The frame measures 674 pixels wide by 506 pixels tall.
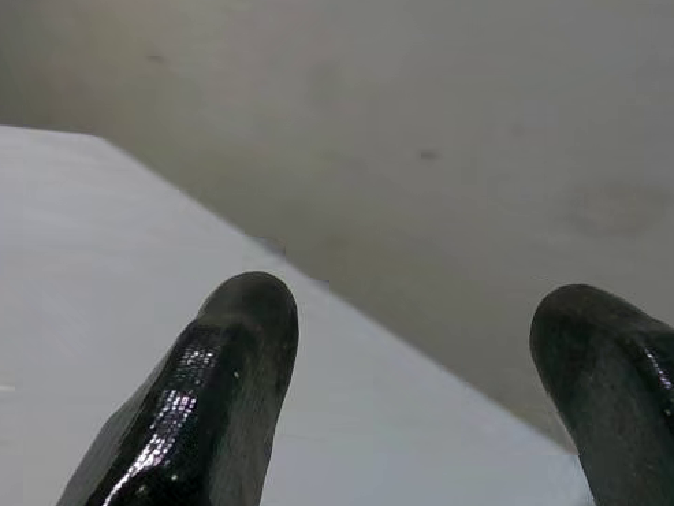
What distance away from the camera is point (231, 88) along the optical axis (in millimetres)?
770

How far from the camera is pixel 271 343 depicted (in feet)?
0.272

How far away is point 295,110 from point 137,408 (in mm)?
702

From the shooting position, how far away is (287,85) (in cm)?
73.6

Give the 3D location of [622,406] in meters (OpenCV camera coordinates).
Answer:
(0.038, 0.020, 0.070)

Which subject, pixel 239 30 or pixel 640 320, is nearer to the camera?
pixel 640 320

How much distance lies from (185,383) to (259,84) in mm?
731

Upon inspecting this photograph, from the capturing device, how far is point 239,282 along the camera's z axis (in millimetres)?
94

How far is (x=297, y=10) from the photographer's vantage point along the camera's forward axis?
0.723m

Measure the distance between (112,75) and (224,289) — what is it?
98.8cm

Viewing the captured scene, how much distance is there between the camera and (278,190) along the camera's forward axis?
757 millimetres

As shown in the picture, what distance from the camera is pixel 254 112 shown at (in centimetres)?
75.7

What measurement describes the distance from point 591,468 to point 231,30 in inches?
30.60

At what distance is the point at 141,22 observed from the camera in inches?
34.52

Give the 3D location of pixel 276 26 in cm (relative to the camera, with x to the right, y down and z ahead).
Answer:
(-7.8, -29.6, 73.4)

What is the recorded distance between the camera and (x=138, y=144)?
0.921 meters

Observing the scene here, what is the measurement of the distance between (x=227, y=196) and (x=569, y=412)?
73.7 cm

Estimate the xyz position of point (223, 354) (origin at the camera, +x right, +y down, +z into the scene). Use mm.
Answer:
(-14, 13, 70)

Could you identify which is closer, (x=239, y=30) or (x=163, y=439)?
(x=163, y=439)

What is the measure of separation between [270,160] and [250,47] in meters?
0.152
